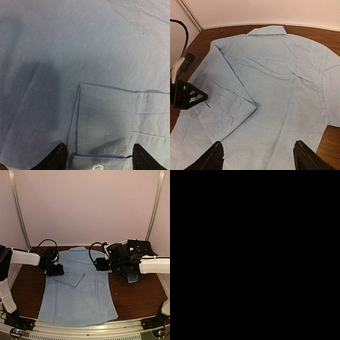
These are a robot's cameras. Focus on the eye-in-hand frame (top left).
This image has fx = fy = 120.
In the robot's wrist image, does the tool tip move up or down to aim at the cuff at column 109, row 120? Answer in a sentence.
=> Move up in the image.
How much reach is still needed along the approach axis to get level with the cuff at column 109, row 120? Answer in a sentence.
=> That'd be 0.020 metres.
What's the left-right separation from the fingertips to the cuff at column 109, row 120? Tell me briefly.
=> 0.009 metres right.
